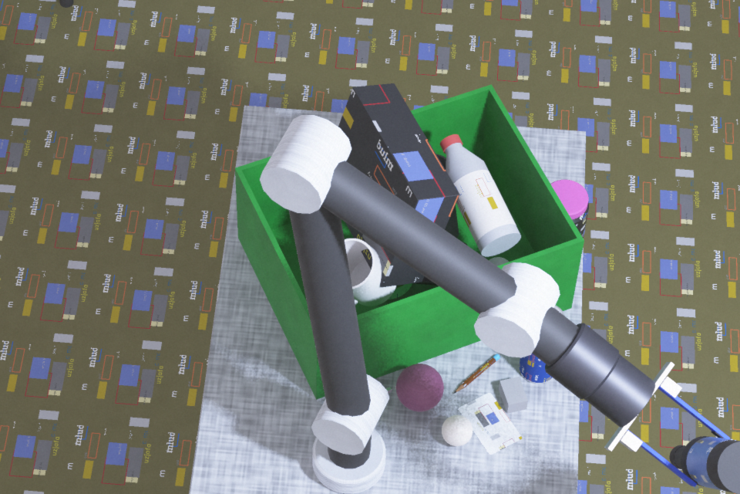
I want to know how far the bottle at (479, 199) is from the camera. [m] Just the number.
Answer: 2.95
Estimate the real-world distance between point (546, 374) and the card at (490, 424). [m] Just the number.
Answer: 0.11
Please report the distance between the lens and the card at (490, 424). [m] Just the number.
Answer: 2.95
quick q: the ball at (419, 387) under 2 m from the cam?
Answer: No.
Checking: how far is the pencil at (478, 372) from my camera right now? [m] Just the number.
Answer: 2.99
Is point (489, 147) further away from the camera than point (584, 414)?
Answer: No.
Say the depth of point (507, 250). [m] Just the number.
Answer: 3.11
